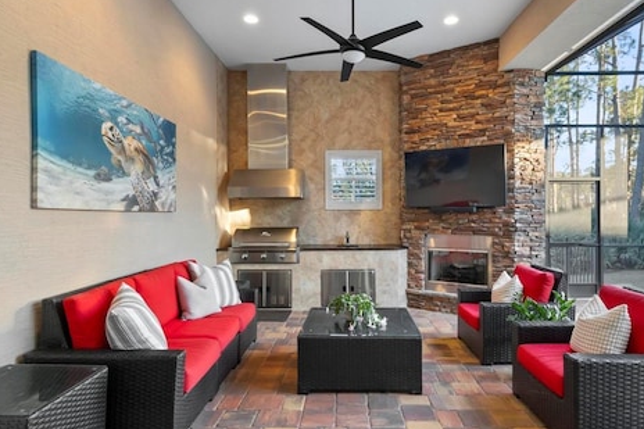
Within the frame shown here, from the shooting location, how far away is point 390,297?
587 centimetres

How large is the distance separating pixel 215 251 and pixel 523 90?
15.1 ft

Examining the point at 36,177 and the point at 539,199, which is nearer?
the point at 36,177

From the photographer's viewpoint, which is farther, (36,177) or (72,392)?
(36,177)

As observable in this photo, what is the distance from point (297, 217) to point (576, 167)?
13.5ft

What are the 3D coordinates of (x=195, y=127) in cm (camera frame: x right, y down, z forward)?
(-148, -104, 517)

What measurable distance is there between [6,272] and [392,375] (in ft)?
7.95

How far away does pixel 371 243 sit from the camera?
6414 millimetres

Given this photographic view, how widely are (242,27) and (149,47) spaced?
140cm

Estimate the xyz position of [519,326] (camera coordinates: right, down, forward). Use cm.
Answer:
(144, 81, 295)

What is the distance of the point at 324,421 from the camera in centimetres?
270

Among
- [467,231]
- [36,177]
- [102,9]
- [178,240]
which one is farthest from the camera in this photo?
[467,231]

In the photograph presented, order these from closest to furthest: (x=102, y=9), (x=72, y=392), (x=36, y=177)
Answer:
(x=72, y=392)
(x=36, y=177)
(x=102, y=9)

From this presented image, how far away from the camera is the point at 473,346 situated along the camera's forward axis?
3838mm

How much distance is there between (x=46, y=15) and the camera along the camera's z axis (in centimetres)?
270

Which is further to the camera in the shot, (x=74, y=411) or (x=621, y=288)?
(x=621, y=288)

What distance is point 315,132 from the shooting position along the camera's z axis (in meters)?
6.49

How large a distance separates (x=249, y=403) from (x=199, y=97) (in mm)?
3710

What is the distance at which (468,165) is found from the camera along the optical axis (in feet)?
17.9

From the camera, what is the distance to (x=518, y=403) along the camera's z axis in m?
2.84

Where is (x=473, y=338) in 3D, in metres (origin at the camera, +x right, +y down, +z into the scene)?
(1.42, 1.15, 3.84)

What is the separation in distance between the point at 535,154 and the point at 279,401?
4.25m

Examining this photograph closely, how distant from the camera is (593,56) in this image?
5286 millimetres
